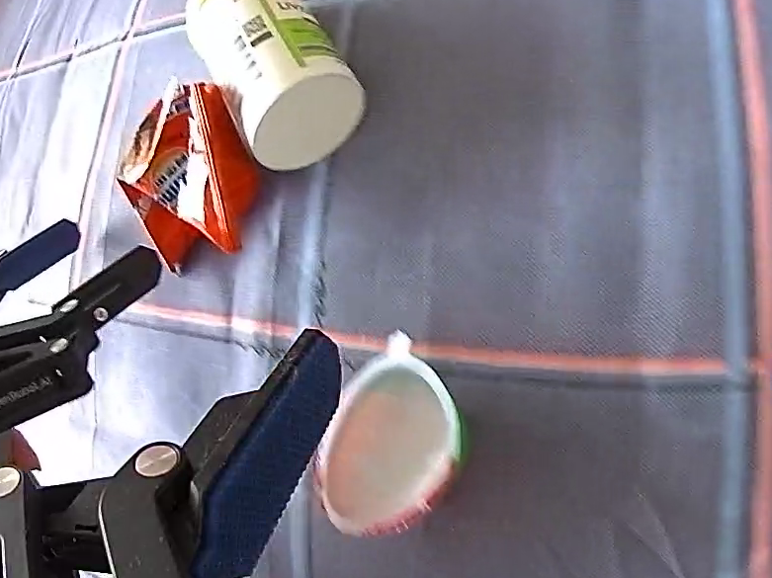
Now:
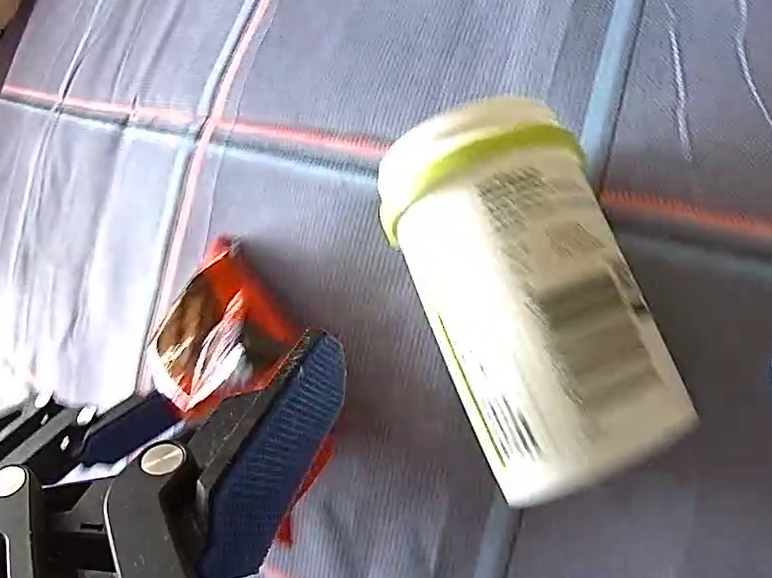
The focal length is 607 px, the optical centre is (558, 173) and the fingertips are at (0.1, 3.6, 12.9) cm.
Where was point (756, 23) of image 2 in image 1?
out of view
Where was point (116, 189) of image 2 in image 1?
[63, 101]
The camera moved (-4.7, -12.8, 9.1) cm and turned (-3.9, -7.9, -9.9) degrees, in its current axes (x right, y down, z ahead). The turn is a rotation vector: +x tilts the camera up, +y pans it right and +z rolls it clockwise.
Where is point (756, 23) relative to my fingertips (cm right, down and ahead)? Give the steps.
Match in image 1: out of view, so can't triangulate
Estimated depth ≈ 18.2 cm
Right of the camera ≈ 6.3 cm
Down from the camera ≈ -4.8 cm
Offset = (right, down, depth) - fingertips = (6.3, -4.8, 18.2) - (0.1, 3.6, 12.9) = (6.2, -8.4, 5.3) cm
Between the fingers? no
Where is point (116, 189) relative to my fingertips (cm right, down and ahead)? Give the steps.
Match in image 1: (63, 101)
Lens distortion: too large to triangulate
Estimated depth ≈ 24.4 cm
Right of the camera ≈ -22.1 cm
Down from the camera ≈ 0.8 cm
Offset = (right, down, depth) - fingertips = (-22.1, 0.8, 24.4) - (0.1, 3.6, 12.9) = (-22.2, -2.8, 11.5) cm
Between the fingers? no
